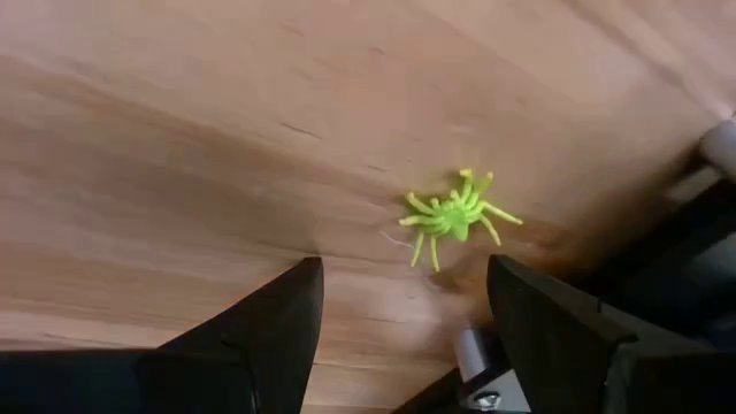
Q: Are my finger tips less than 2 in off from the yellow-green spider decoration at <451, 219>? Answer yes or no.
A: Yes.
